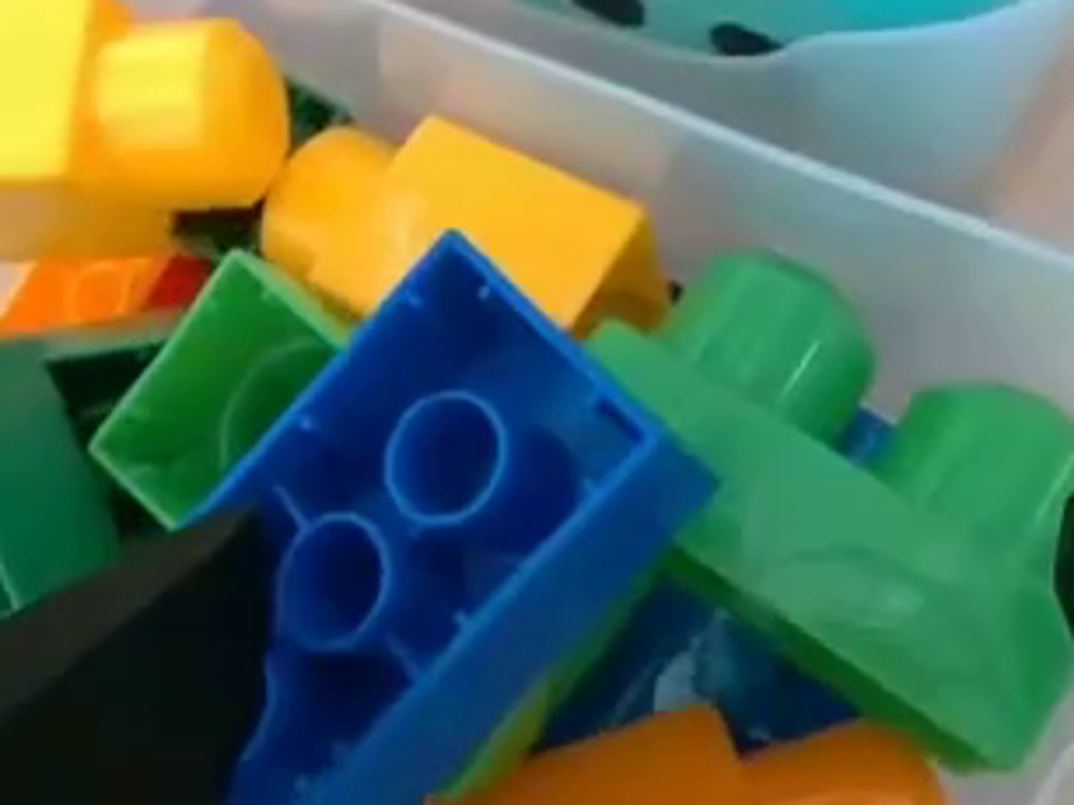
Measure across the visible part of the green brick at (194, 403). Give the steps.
True span ≈ 3.0 cm
Edges: (122, 486), (295, 288)
Span in pixels = √((295 - 122)² + (486 - 288)²) = 263 px
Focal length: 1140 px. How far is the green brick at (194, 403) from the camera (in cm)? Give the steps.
Depth = focal length × true span / span in pixels = 1140 × 3.0 / 263 = 13.0 cm
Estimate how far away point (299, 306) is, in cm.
13.2
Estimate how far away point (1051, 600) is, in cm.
10.7
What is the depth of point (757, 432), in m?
0.113
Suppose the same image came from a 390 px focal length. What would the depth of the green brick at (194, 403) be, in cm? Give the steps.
Depth = focal length × true span / span in pixels = 390 × 3.0 / 263 = 4.4 cm
